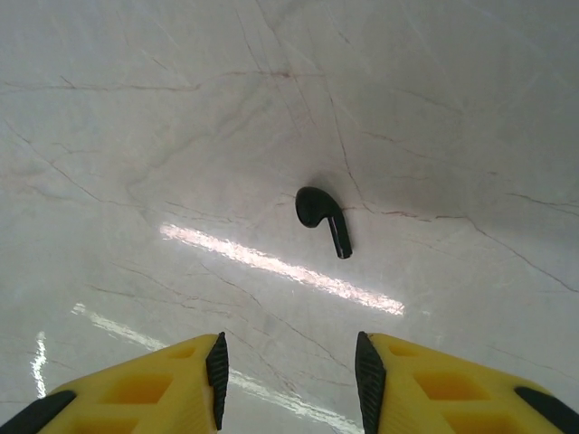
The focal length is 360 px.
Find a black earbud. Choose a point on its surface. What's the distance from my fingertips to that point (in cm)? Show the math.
Where the fingertips would meet: at (290, 352), depth ≈ 9.3 cm
Black earbud: at (317, 205), depth ≈ 13.1 cm
Ahead = object depth - fingertip depth = 13.1 - 9.3 = 3.8 cm
Right of the fingertips ≈ 1.0 cm
Down from the fingertips ≈ -4.0 cm
Total distance = √(ahead² + right² + down²) = √(3.8² + 1.0² + (-4.0)²) = 5.6 cm
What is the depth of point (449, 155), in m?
0.12
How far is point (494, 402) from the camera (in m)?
0.06
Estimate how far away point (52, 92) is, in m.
0.16
